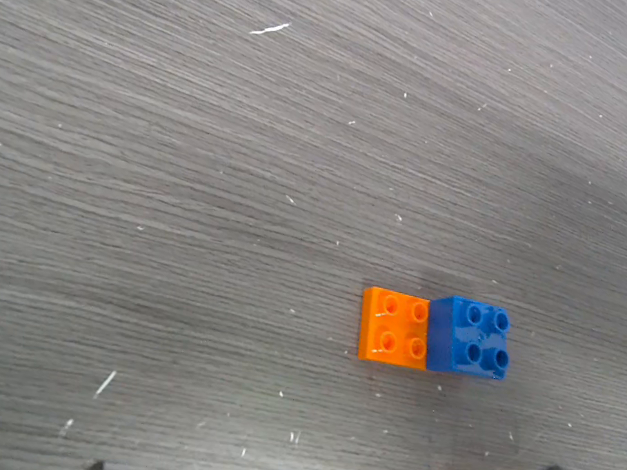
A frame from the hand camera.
Which way, right or left, should you tell someone standing behind the camera and facing the same way to turn so the blue square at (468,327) is straight ahead?
right

I want a half-size crop that includes the blue square. Which half do I discard, right or left?
left

